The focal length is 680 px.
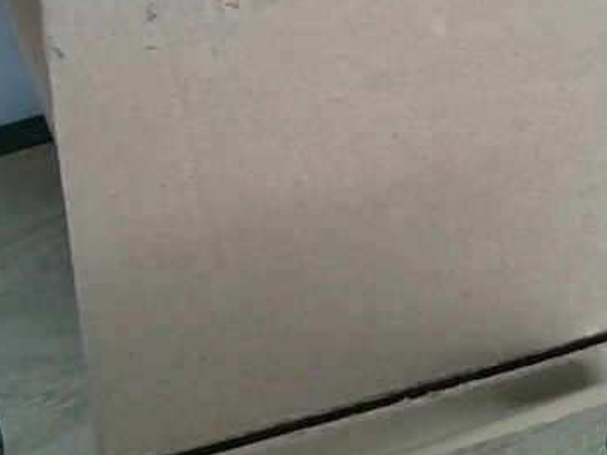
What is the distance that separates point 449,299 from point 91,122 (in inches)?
2.61

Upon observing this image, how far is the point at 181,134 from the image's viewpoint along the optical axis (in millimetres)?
114

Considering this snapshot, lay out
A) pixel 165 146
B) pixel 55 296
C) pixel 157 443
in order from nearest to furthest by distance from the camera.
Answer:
pixel 157 443, pixel 165 146, pixel 55 296

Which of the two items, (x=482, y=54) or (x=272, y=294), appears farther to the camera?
(x=482, y=54)

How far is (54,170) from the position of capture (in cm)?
38.6

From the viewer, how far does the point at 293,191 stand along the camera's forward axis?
0.110 m

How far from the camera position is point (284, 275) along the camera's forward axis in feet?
0.339

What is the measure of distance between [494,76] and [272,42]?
0.042 meters

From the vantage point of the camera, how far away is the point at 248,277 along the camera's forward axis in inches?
4.06

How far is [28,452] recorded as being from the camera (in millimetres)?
316

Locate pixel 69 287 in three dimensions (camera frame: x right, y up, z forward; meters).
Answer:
(-0.123, -0.031, 0.355)

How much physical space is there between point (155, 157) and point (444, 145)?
0.049 m

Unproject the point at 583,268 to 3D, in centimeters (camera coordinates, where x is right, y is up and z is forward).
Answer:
(4.4, -0.6, 10.7)

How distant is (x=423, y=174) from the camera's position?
0.113m

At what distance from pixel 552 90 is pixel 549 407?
0.057m

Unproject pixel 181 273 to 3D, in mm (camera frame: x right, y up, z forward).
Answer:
(-19, -7, 103)

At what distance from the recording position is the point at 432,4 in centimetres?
13.2

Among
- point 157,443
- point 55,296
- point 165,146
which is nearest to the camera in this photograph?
point 157,443

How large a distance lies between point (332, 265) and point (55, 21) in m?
0.071

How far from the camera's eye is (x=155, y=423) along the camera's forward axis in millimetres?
94

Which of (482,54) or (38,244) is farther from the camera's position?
(38,244)
